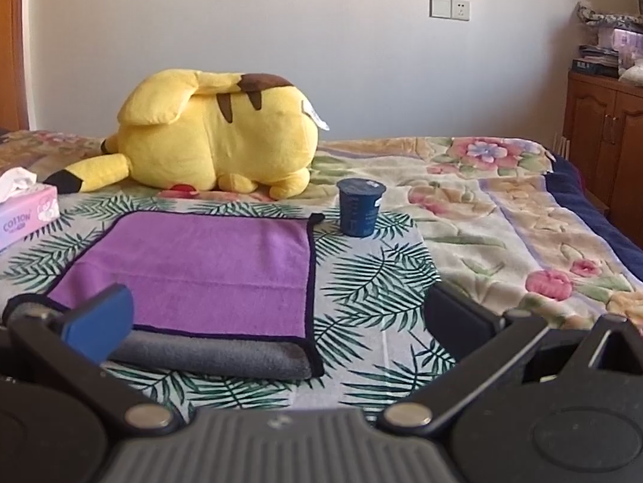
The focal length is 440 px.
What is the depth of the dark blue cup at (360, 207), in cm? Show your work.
Physical span: about 5.3 cm
Endpoints: (339, 207), (379, 207)
Apparent span = 379 - 339 = 40 px
Depth = focal length * physical span / apparent span = 440 * 5.3 / 40 = 58.3 cm
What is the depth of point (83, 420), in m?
0.05
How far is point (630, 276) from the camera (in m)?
0.48
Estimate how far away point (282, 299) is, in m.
0.44
